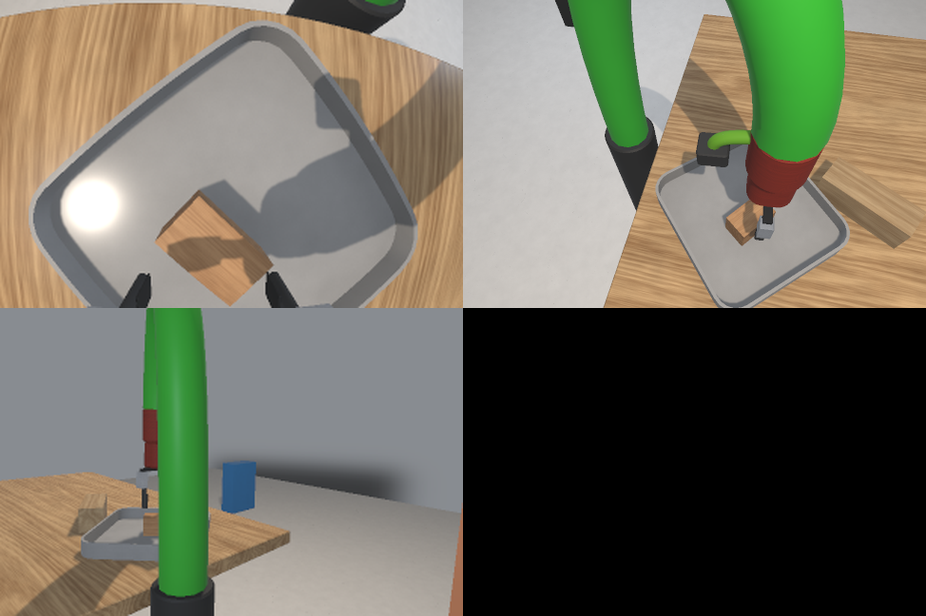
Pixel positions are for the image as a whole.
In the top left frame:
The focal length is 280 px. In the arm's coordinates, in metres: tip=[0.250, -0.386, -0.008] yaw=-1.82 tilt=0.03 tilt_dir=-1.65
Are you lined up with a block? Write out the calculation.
Block: pixel (213, 248)
Going straight down, the gripper lands at: (207, 272)
Offset right in the picture ~ 0.004 m
Offset up in the picture ~ 0.016 m
Picture right, in the arm's axes = (cos(yaw), sin(yaw)) = (cos(-1.82), sin(-1.82)) = (-0.247, -0.969)
Picture up, in the arm's axes = (-sin(yaw), cos(yaw)) = (0.969, -0.247)
Move = offset right * picture right + offset up * picture up = 0.004 * (-0.247, -0.969) + 0.016 * (0.969, -0.247) = (0.015, -0.008) m
Target = tip + move = (0.250, -0.386) + (0.015, -0.008) = (0.265, -0.394) m
Distance to move = sqrt(0.015**2 + (-0.008)**2) = 0.017 m
Lined up (within 0.02 m)? 0.017 < 0.02, so yes
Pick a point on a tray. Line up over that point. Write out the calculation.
Tray: pixel (254, 168)
Going straight down, the gripper lands at: (207, 272)
Offset right in the picture ~ 0.036 m
Offset up in the picture ~ 0.062 m
Picture right, in the arm's axes = (cos(yaw), sin(yaw)) = (cos(-1.82), sin(-1.82)) = (-0.247, -0.969)
Picture up, in the arm's axes = (-sin(yaw), cos(yaw)) = (0.969, -0.247)
Move = offset right * picture right + offset up * picture up = 0.036 * (-0.247, -0.969) + 0.062 * (0.969, -0.247) = (0.051, -0.050) m
Target = tip + move = (0.250, -0.386) + (0.051, -0.050) = (0.301, -0.436) m
Distance to move = sqrt(0.051**2 + (-0.050)**2) = 0.071 m
Lined up before the move (within 0.02 m)? 0.071 >= 0.02, so no
